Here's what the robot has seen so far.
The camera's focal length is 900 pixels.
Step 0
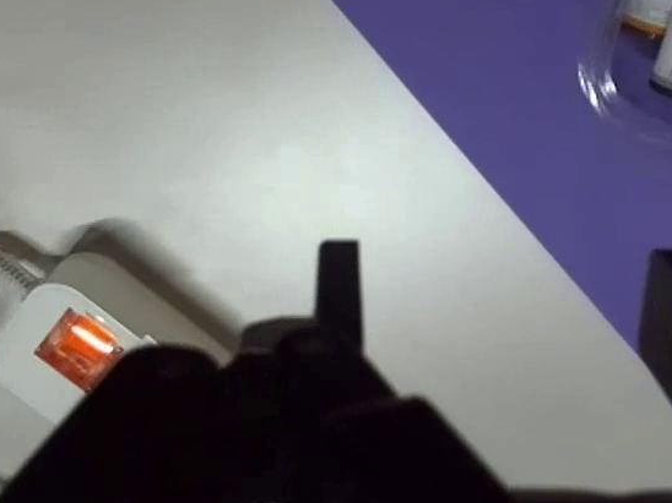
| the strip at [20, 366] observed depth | 43.8 cm. |
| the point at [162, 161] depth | 42.4 cm. |
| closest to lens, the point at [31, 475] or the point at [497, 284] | The point at [31, 475]. |
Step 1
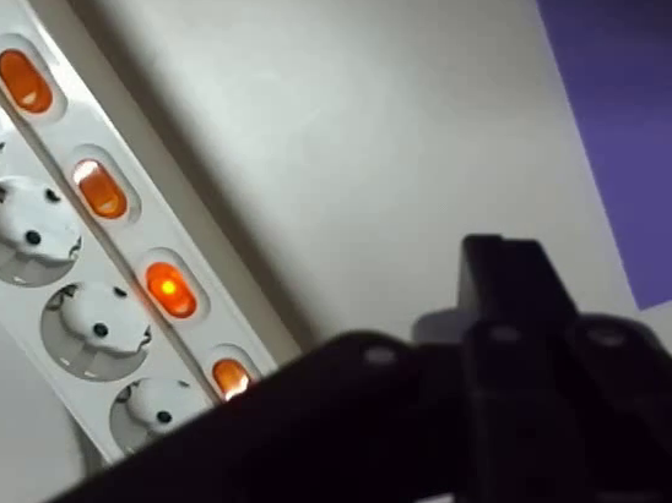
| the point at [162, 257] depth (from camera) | 30.5 cm. |
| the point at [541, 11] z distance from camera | 30.2 cm. |
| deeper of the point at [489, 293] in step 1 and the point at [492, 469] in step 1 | The point at [489, 293] in step 1. |
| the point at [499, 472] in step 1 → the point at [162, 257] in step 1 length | 22.7 cm. |
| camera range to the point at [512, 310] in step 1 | 13.7 cm. |
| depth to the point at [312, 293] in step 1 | 34.8 cm. |
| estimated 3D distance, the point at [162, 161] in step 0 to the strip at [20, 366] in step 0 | 12.1 cm. |
